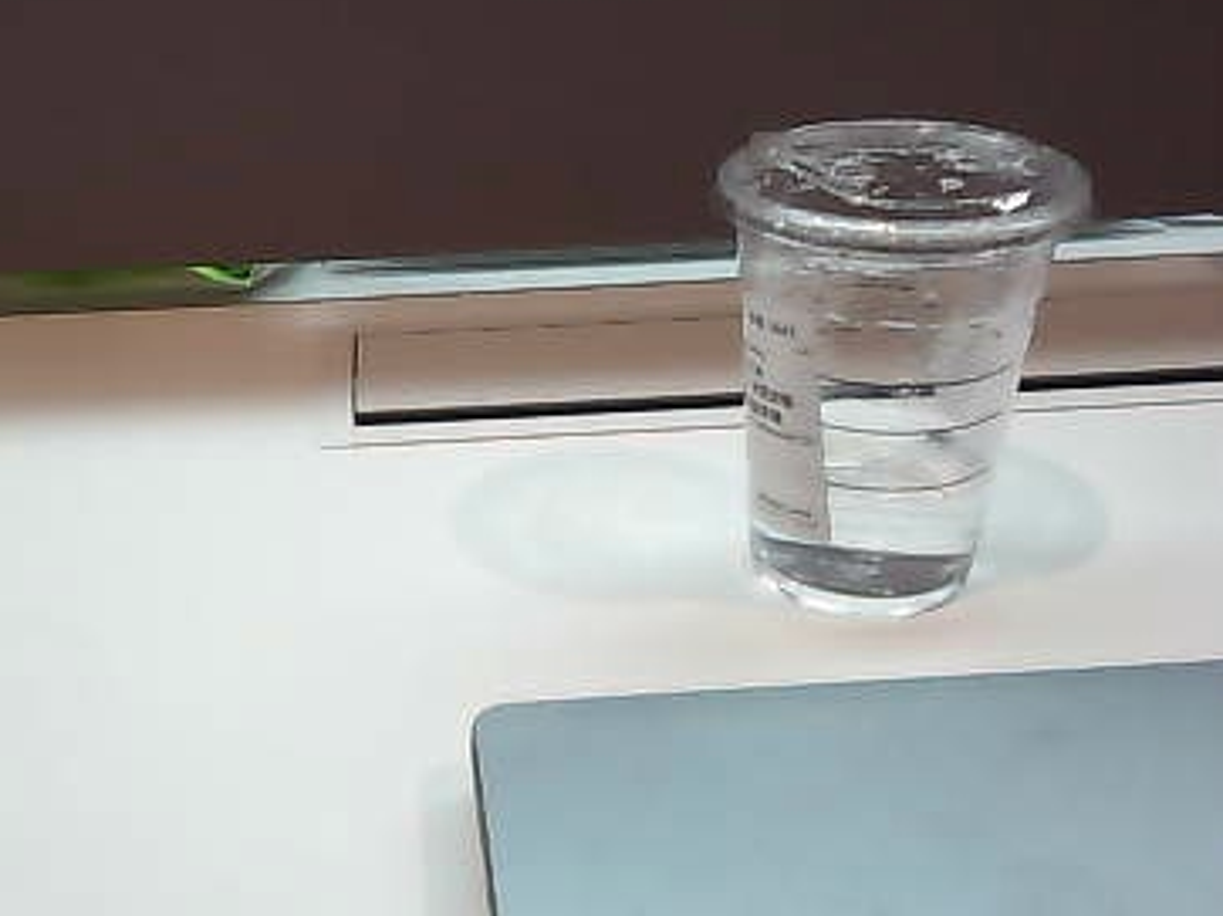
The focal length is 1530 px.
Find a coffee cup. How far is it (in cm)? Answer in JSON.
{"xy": [900, 373], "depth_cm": 39.8}
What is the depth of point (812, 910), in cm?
30.6
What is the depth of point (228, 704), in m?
0.411
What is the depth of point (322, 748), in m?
0.393
